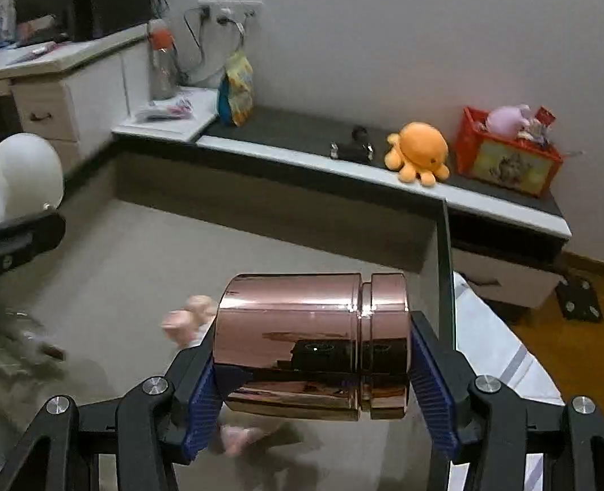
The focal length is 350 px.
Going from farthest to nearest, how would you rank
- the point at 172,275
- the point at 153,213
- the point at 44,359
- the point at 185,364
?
1. the point at 153,213
2. the point at 172,275
3. the point at 44,359
4. the point at 185,364

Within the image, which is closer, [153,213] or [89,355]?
[89,355]

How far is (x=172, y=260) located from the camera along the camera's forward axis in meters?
0.242

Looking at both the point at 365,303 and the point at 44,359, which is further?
the point at 44,359

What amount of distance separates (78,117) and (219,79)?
54.2cm

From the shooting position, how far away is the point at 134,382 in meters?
0.173

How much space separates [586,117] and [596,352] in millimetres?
896

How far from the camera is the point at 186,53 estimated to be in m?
1.099

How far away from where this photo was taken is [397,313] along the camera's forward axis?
0.090 metres

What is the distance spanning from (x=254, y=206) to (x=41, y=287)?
17.8 cm

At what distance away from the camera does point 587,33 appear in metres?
0.689

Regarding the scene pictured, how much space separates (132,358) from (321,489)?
5.05 inches

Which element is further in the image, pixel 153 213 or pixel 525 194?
pixel 525 194

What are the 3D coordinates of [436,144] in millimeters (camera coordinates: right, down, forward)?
(362, -271, 865)

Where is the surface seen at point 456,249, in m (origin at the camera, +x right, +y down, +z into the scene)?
(0.433, 0.015, 0.916)

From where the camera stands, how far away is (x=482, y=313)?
227mm

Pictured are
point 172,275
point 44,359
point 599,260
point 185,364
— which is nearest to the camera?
point 185,364

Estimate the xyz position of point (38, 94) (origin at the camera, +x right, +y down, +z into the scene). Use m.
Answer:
(-0.775, -0.422, 0.731)

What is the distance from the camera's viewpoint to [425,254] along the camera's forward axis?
9.58 inches

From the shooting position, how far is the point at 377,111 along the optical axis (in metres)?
1.112

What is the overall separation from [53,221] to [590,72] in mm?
1381

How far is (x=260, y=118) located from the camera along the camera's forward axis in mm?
1118

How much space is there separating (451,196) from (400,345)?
2.923 feet
